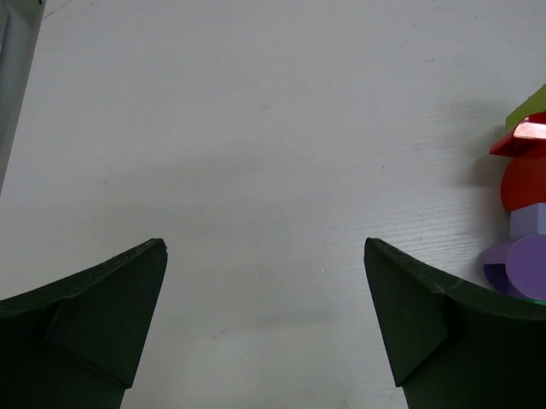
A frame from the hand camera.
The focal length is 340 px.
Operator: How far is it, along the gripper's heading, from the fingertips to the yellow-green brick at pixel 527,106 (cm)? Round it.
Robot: Approx. 11 cm
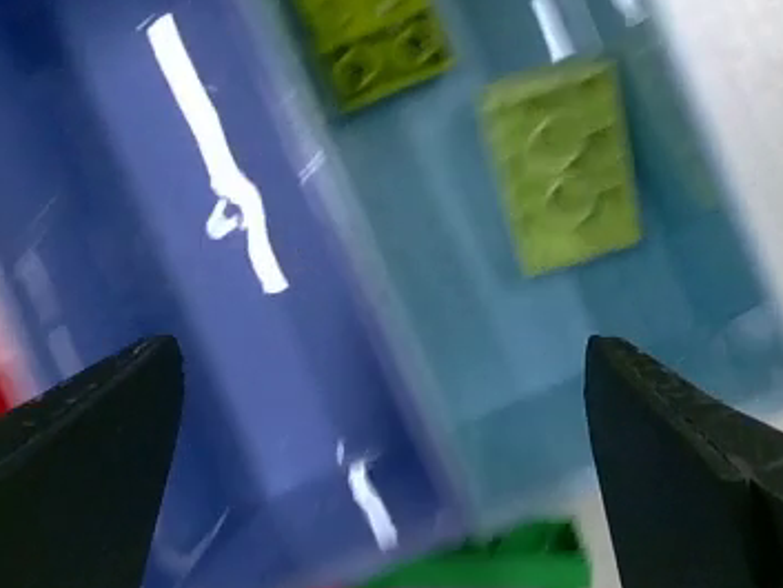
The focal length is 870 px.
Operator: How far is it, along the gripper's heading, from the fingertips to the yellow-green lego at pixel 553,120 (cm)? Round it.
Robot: Approx. 8 cm
